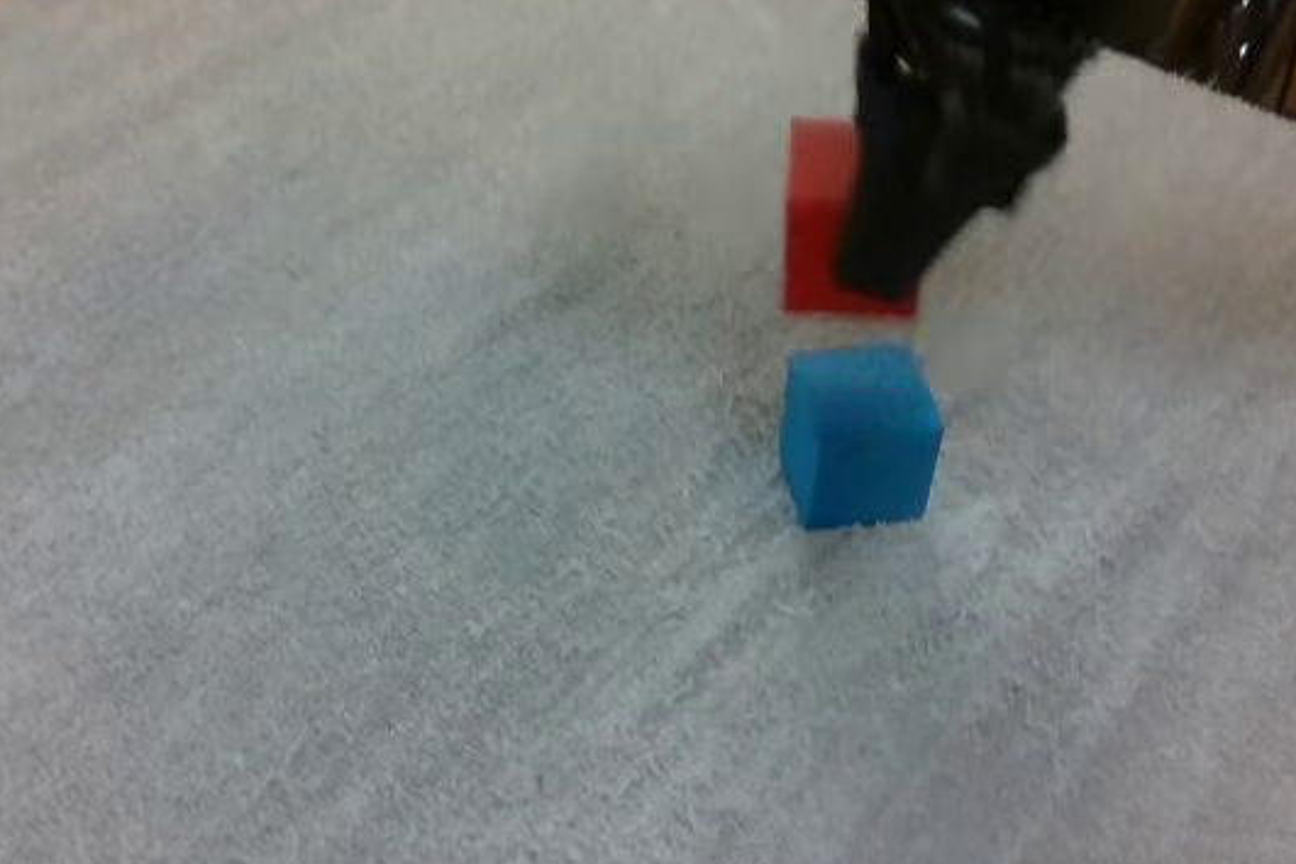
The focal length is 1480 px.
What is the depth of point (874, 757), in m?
0.402
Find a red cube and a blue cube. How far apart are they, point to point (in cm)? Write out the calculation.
Red cube: pixel (823, 169), depth ≈ 41.3 cm
Blue cube: pixel (860, 413), depth ≈ 43.2 cm
Offset across the image ≈ 6.7 cm
Depth offset = 43.2 − 41.3 = 1.9 cm
Total distance = √(offset across the image² + depth offset²) = √(6.7² + 1.9²) = 7.0 cm
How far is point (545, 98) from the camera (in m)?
0.606
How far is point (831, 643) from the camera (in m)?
0.427
